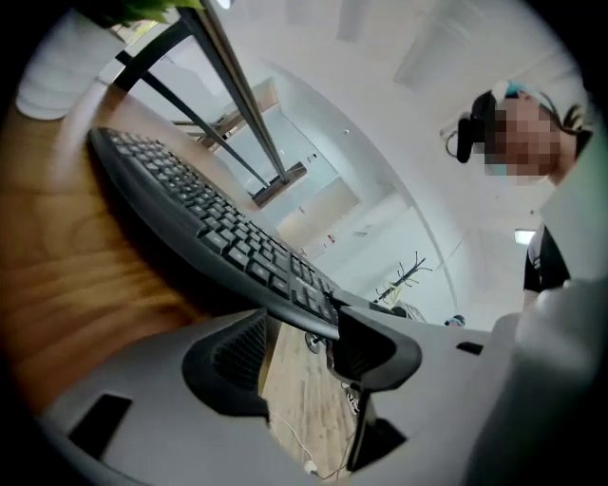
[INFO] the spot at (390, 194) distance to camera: 10.1 ft
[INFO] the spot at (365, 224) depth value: 8.1 ft
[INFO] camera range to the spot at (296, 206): 11.4 ft
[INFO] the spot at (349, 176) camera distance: 10.8 ft
